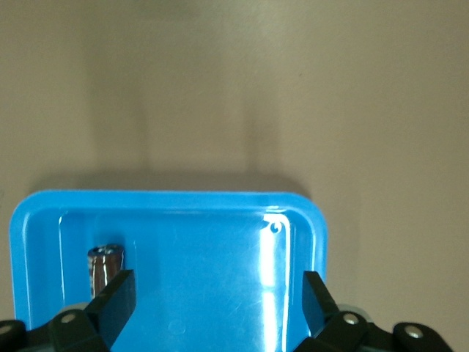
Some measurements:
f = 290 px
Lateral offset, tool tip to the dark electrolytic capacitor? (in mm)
100 to the left
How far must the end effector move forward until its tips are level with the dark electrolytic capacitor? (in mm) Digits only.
72
